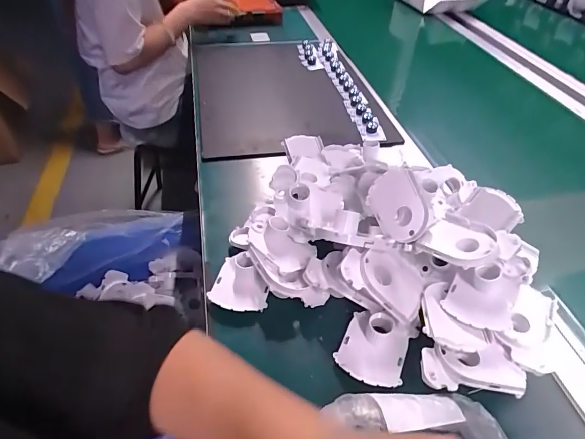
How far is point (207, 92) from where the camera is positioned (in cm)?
118.4

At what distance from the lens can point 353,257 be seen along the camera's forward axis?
420mm

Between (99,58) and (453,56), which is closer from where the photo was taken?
(99,58)

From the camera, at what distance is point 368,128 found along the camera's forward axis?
28.36 inches

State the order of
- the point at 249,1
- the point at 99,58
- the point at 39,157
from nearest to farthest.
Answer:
the point at 99,58
the point at 249,1
the point at 39,157

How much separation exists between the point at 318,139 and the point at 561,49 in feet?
3.723

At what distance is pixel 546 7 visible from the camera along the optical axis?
1.243m

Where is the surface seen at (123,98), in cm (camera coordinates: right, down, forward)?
(-43.6, -31.3, 103.2)

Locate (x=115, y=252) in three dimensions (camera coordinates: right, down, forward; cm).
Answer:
(-33.4, 6.2, 75.6)

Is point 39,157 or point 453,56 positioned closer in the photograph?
point 453,56

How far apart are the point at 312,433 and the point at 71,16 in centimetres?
111.9

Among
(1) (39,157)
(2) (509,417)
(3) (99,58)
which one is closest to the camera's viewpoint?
(2) (509,417)

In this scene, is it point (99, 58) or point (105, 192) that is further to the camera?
point (105, 192)

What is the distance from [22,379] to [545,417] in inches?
17.22

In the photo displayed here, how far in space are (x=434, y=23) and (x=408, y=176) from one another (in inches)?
38.52

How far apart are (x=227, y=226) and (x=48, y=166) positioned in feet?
5.030

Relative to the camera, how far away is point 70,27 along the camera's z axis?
1043 millimetres

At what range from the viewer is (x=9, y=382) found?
0.212 m

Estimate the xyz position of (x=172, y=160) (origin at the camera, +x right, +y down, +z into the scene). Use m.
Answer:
(-0.485, -0.239, 1.612)

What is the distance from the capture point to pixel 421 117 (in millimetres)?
1449

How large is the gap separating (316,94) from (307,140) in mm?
419

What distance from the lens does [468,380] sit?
1.217 ft

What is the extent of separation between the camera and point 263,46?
3.262ft
